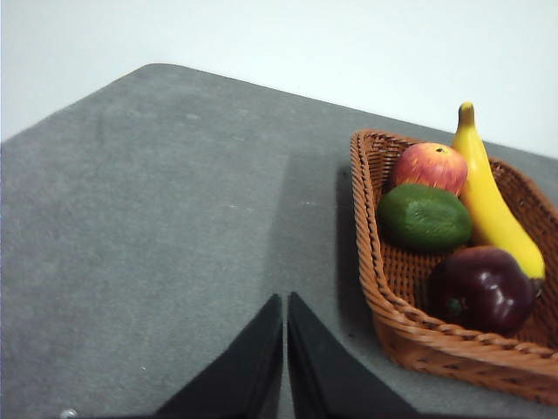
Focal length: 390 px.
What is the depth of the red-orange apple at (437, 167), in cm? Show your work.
Physical size ≈ 6.5 cm
Edge pixels: (396, 162), (466, 172)
Size in pixels = sqrt((466 - 396)^2 + (172 - 162)^2) = 71 px
Distance from the camera = focal length * physical size / size in pixels = 390 * 6.5 / 71 = 35.7 cm
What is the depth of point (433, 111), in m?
0.715
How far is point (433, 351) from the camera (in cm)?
22.9
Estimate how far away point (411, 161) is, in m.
0.380
